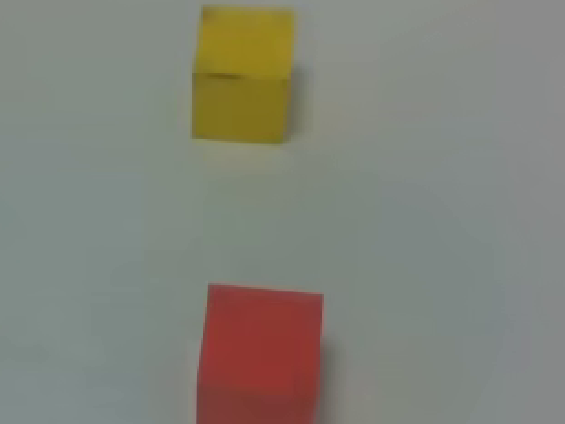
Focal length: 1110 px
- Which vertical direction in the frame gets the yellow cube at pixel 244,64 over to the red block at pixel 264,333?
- down
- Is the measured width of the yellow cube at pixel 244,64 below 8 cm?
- yes
